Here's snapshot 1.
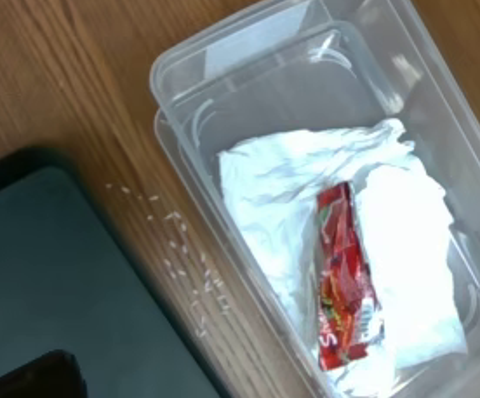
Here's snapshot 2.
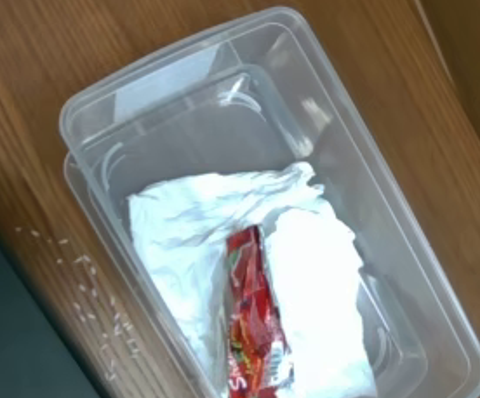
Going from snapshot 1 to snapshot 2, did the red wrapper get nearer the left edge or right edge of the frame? Left edge
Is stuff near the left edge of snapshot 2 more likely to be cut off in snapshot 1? No
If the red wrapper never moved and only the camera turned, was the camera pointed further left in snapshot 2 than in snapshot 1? No
